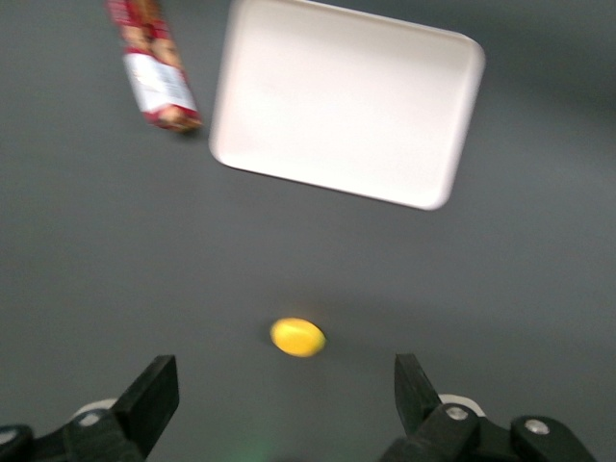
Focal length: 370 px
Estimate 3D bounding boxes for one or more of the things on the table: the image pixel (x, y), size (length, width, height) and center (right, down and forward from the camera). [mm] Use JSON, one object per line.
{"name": "yellow oval object", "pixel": [295, 337], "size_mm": [90, 51, 38], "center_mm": [-17, 175, 623]}

